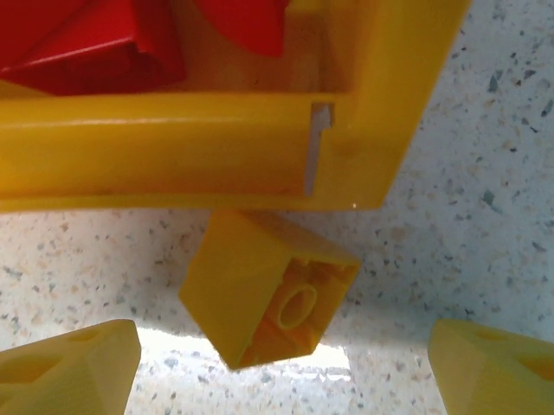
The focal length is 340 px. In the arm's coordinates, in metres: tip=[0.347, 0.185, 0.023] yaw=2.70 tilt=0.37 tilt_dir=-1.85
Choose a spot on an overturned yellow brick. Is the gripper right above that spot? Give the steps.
Overturned yellow brick: at (269, 295)
Where the gripper would land: (283, 336)
Offset right in the image ≈ -0.002 m
Offset up in the image ≈ 0.019 m
Image right, in the arm's axes = (cos(yaw), sin(yaw)) = (cos(2.70), sin(2.70)) = (-0.904, 0.427)
Image up, in the arm's axes = (-sin(yaw), cos(yaw)) = (-0.427, -0.904)
Move = offset right × image right + offset up × image up = -0.002 × (-0.904, 0.427) + 0.019 × (-0.427, -0.904) = (-0.006, -0.018) m
Target = tip + move = (0.347, 0.185) + (-0.006, -0.018) = (0.341, 0.167) m
Distance to move = √((-0.006)² + (-0.018)²) = 0.019 m
Lined up (within 0.02 m)? 0.019 < 0.02, so yes
